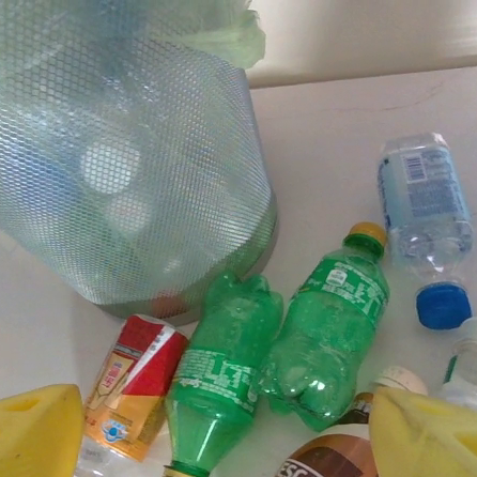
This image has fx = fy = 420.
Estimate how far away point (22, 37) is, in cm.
16.7
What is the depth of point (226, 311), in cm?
30.1
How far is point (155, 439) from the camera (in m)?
0.299
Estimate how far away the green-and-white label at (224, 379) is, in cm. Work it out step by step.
Actual span ≈ 5.0 cm
Endpoints: (180, 364), (250, 388)
Span in pixels = sqrt((250 - 180)^2 + (388 - 364)^2) = 74 px
Distance = focal length * actual span / span in pixels = 420 * 5.0 / 74 = 28.4 cm
